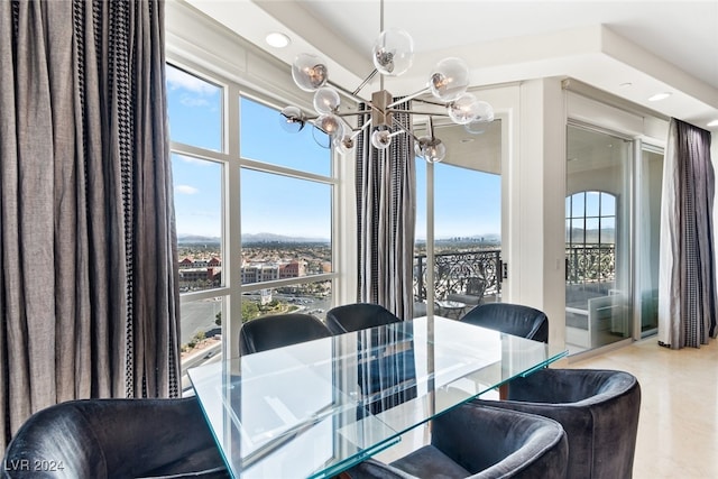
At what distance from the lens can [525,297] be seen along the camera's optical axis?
3.22 meters

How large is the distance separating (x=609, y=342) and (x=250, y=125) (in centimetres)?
447

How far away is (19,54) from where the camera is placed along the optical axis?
1.36m

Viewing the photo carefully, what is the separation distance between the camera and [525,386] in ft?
5.49

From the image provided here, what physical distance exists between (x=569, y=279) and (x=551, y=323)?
25.5 inches

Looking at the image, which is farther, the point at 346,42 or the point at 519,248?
the point at 519,248

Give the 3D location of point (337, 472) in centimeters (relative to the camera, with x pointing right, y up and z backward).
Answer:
(-6, -65, -96)

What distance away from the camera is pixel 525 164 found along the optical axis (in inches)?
126

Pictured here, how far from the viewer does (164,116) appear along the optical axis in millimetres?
1812

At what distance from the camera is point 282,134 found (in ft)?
9.95

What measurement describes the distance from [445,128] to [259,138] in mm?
1914

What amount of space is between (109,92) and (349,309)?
1880mm

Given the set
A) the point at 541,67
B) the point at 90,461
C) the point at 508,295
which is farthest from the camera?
the point at 508,295

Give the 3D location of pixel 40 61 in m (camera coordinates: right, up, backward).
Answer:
(-1.28, 0.72, -1.39)

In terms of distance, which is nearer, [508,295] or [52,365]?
[52,365]

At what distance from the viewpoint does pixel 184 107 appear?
2334 mm

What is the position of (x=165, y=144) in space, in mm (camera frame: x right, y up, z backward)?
(-1014, 500, -1806)

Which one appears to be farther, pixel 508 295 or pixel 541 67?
pixel 508 295

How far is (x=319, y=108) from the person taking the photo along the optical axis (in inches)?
69.2

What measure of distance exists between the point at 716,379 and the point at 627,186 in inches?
83.4

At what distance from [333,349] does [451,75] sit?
155 centimetres

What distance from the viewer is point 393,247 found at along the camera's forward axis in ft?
10.9

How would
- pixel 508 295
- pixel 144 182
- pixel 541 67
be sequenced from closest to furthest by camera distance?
pixel 144 182
pixel 541 67
pixel 508 295
